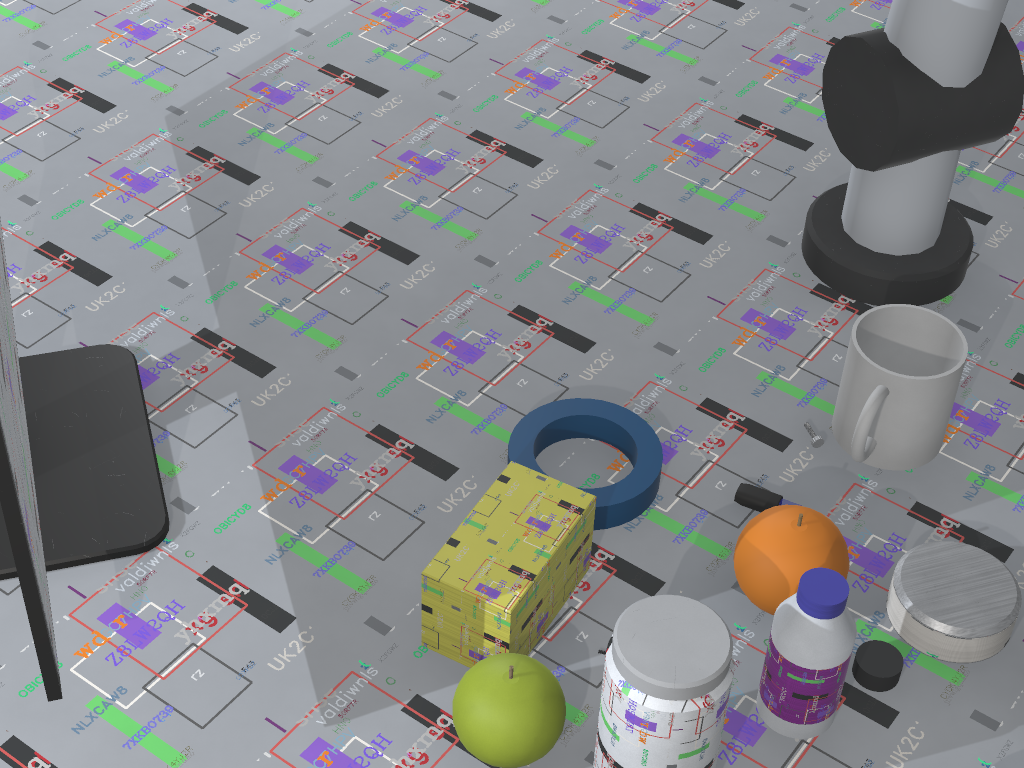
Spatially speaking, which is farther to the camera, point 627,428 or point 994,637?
point 627,428

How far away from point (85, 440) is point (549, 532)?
367 millimetres

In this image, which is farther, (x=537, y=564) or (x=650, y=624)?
(x=537, y=564)

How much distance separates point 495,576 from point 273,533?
0.651 feet

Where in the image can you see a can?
(953, 601)

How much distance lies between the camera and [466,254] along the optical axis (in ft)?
4.768

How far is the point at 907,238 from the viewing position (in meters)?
1.405

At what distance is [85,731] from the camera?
3.552 feet

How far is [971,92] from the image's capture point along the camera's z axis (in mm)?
1311

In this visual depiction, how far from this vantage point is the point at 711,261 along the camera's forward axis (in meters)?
1.458

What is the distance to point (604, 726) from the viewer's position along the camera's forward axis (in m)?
1.019

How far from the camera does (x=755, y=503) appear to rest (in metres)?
1.236

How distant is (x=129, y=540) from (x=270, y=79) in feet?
1.980

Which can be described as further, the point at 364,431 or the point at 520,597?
the point at 364,431

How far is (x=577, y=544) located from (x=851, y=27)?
81.9cm

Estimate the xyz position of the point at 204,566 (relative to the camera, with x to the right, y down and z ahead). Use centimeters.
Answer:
(-21.2, 12.6, 118.7)

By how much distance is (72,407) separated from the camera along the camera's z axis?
50.58 inches

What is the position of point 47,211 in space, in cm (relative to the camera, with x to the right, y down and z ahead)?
(-39.8, -14.8, 147.7)
